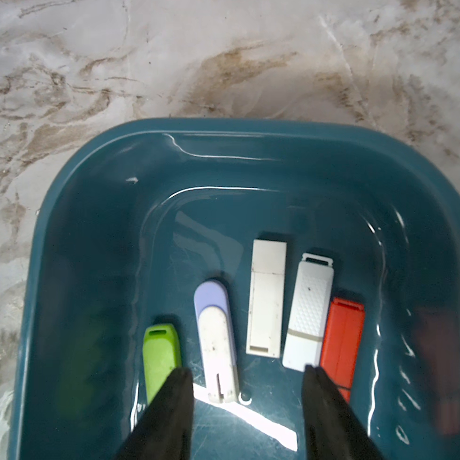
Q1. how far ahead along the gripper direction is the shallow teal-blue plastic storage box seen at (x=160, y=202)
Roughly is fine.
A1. About 10 centimetres

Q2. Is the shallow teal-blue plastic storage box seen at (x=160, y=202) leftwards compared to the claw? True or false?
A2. True

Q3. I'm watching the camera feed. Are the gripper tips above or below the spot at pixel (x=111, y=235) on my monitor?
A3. Below

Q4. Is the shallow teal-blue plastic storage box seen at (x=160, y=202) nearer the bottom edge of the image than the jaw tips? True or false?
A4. False

